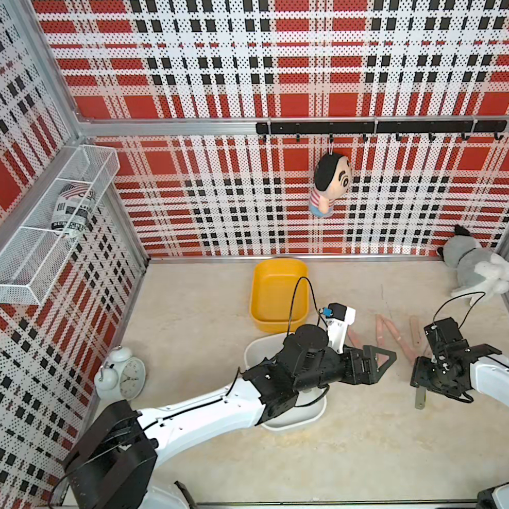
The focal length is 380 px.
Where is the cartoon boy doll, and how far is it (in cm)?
(333, 172), 92.0 cm
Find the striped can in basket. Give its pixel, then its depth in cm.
(74, 204), 76.2 cm
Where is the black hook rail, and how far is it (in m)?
(396, 127), 0.908 m
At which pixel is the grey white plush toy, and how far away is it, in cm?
(482, 274), 104.4 cm
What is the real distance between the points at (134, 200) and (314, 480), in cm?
90.5
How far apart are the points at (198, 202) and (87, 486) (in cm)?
84.8
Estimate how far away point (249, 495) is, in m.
0.80
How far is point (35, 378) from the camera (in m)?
0.79
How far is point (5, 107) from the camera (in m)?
0.72
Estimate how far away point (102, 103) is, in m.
0.89
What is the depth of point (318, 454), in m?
0.86
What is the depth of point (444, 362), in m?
0.69
